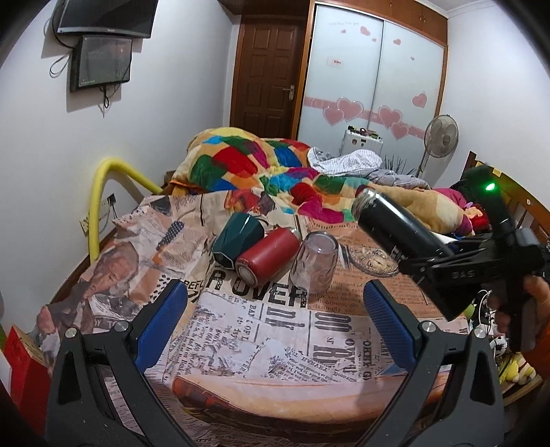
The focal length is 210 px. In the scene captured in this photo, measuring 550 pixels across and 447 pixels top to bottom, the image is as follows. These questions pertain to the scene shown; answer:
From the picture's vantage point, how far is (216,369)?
0.21 meters

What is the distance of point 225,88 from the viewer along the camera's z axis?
2.36 m

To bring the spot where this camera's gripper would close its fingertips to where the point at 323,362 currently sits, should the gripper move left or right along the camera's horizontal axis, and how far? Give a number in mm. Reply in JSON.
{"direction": "right", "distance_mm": 65}

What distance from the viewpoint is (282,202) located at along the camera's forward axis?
754mm

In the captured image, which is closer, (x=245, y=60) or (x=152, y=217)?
(x=152, y=217)

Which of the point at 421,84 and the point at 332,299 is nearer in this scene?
the point at 332,299

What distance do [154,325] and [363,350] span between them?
0.945 feet

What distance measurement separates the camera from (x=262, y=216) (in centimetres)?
56.0

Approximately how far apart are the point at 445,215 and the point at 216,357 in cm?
84.8

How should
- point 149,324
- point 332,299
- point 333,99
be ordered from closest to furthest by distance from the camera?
point 149,324 → point 332,299 → point 333,99

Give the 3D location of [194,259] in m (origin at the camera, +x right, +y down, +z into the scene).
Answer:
(-0.206, 0.096, 0.507)

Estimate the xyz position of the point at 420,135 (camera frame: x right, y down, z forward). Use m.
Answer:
(1.575, -0.932, 1.758)

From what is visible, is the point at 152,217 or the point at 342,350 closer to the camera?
the point at 342,350

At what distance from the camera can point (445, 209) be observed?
618 mm

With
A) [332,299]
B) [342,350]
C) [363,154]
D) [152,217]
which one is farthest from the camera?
[363,154]

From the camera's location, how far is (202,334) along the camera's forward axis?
253mm

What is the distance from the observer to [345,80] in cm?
166.2

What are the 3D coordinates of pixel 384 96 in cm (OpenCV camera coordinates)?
(110.8, -126.6, 164.9)

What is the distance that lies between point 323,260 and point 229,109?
2.82 meters

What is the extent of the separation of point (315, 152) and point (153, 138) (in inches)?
46.53

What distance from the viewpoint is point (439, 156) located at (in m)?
1.43

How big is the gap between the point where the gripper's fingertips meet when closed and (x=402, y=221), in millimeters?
178

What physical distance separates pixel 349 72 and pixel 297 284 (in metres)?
2.13

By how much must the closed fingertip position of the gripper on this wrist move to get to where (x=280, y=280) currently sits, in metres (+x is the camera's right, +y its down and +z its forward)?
(0.009, 0.064, 0.216)

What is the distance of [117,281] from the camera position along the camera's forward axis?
0.34 meters

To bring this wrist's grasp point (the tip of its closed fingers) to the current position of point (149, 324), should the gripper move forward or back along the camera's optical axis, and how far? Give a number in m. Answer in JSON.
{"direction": "back", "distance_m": 0.061}

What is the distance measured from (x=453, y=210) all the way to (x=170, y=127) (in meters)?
1.95
